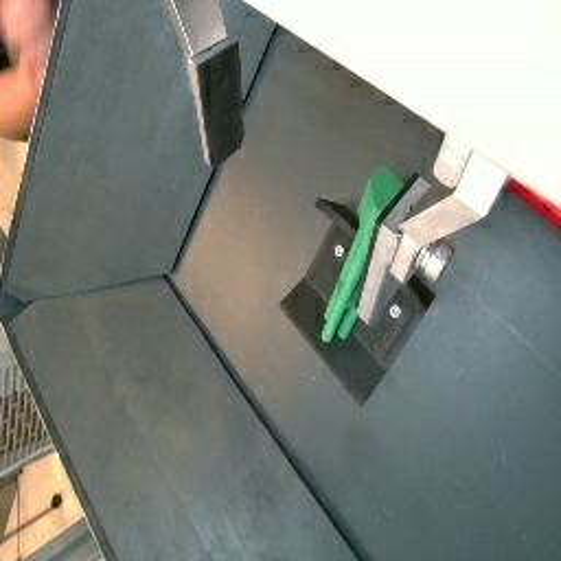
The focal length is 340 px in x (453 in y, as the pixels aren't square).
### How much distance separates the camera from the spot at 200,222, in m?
0.483

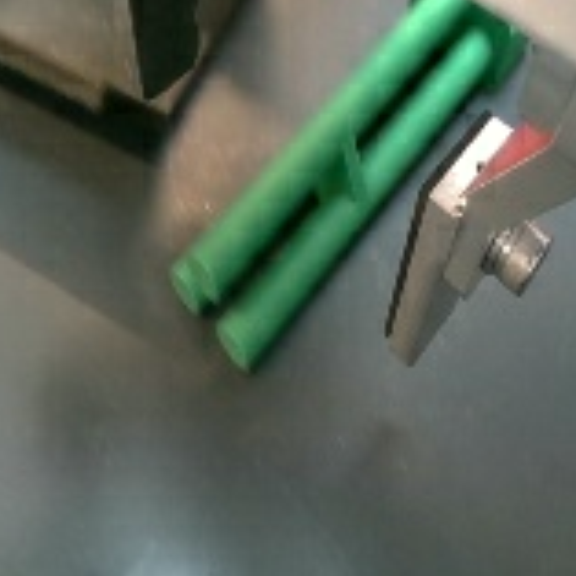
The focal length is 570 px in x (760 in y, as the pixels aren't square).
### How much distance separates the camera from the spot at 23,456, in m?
0.148

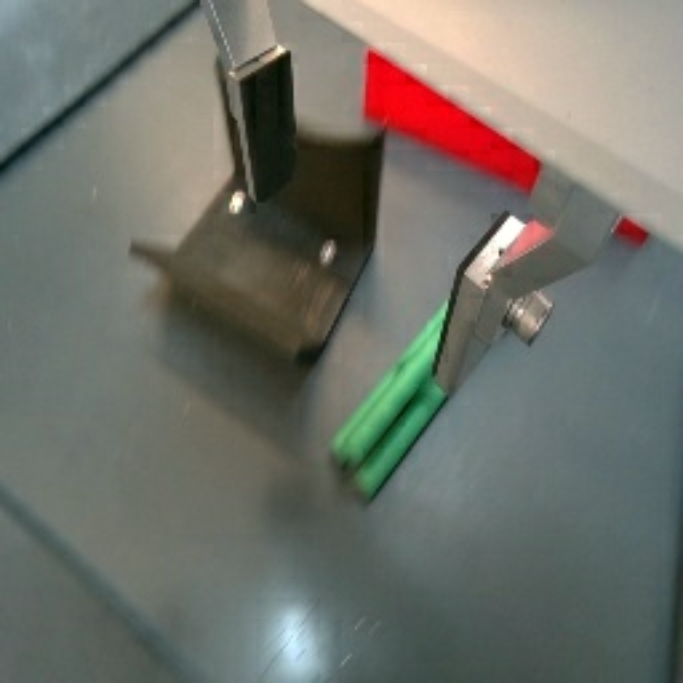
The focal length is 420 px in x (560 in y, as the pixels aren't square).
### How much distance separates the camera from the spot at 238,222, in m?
0.299

